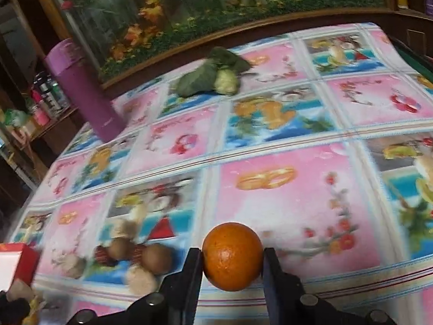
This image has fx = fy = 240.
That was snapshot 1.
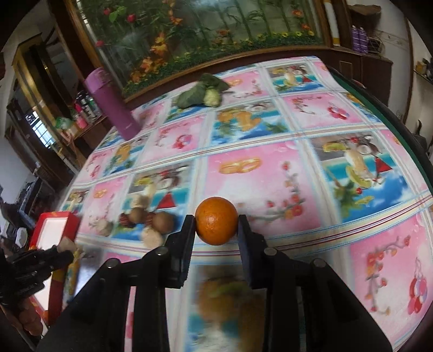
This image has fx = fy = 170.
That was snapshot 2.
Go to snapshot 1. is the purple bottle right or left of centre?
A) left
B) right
A)
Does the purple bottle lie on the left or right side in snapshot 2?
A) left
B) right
A)
